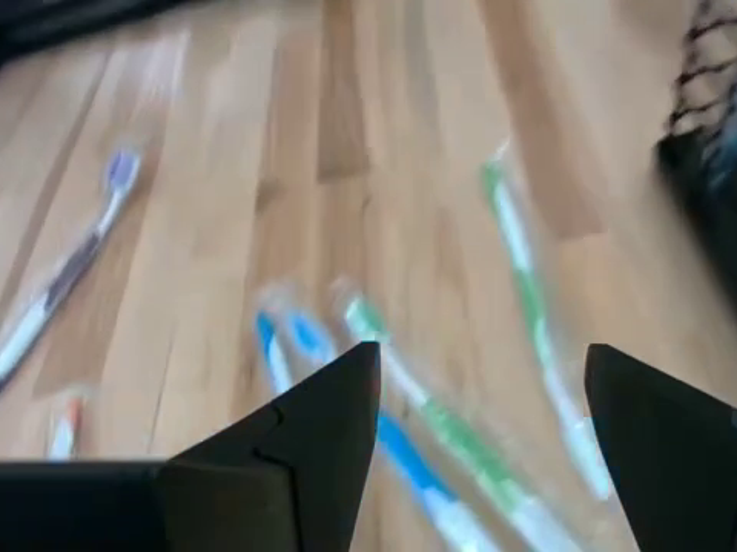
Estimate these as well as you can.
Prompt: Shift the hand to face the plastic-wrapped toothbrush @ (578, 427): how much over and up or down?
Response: 2.0 in to the right, 3.1 in down

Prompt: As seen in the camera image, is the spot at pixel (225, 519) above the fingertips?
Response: no

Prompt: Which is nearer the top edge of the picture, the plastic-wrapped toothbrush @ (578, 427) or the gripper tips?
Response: the gripper tips

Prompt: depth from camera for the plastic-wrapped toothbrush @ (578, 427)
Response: 8.3 in

